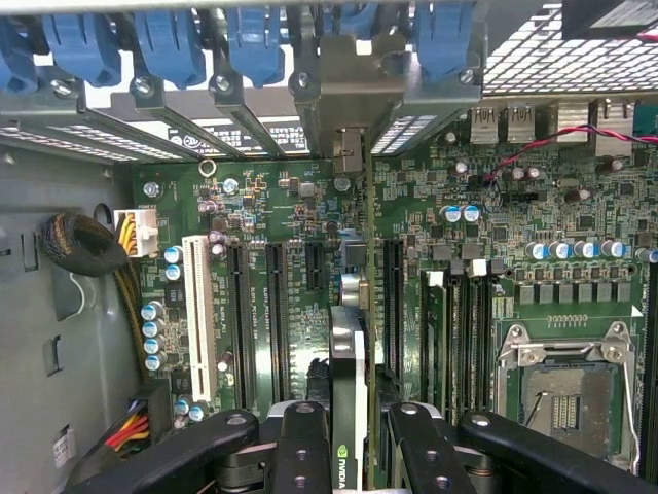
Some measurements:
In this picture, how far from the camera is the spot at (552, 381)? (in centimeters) 22.1
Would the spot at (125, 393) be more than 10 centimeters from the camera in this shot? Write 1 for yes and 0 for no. 1
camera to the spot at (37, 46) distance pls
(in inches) 3.8
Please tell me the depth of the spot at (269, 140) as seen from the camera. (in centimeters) 16.2
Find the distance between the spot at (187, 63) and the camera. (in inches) 3.5
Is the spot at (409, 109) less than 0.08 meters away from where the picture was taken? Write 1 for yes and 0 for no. 0
